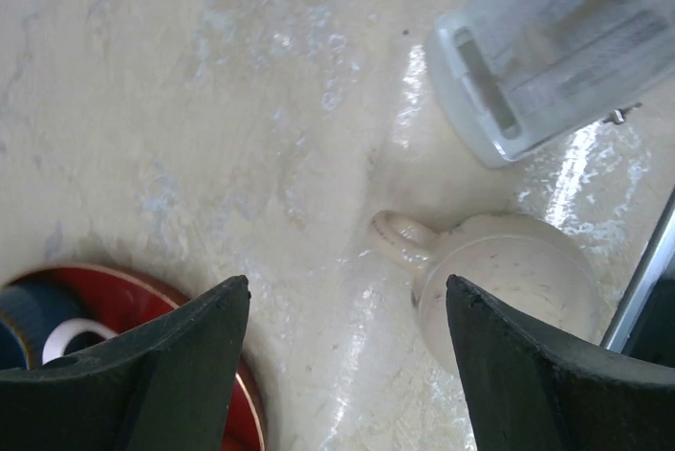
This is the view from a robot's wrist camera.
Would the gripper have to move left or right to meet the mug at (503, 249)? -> right
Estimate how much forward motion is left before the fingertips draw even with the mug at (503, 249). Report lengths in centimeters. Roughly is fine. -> 5
